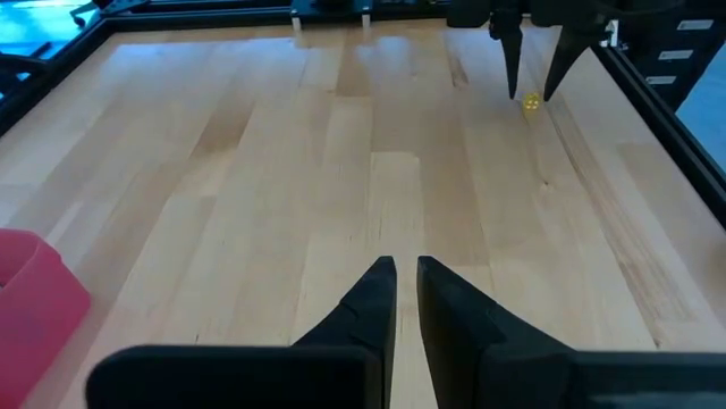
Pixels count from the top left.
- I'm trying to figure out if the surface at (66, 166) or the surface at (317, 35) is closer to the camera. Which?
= surface at (66, 166)
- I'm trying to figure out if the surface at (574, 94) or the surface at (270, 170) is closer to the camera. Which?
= surface at (270, 170)
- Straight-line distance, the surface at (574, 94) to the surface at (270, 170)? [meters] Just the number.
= 0.379
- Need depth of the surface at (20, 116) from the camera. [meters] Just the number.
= 0.445
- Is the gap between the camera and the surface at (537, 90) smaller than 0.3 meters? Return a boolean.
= false
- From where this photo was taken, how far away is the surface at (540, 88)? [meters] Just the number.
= 0.464
